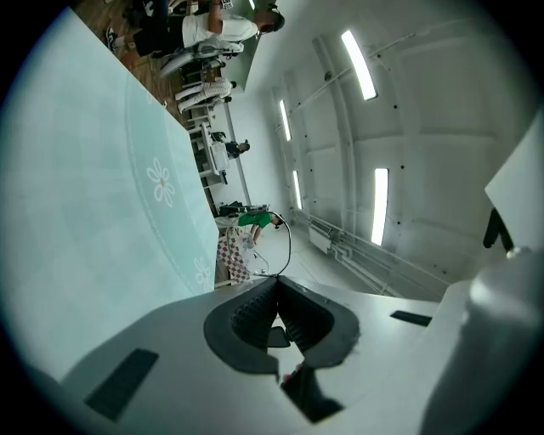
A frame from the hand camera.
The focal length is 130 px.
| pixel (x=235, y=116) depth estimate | 400.5 centimetres. |
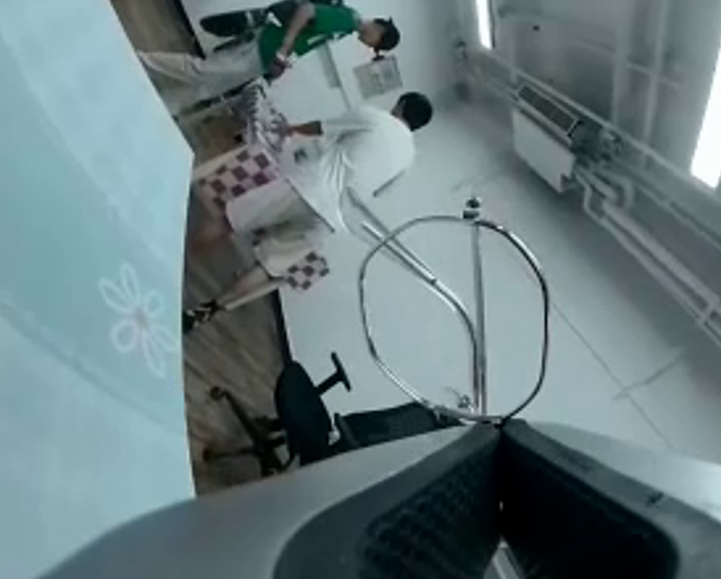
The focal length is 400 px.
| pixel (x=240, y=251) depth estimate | 337.1 centimetres. |
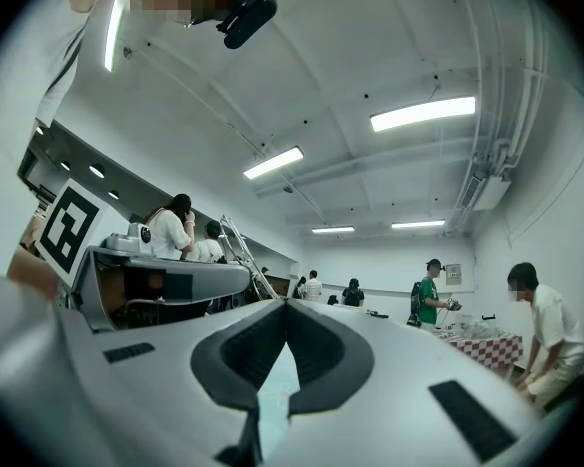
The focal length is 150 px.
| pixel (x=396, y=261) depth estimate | 392.9 centimetres. |
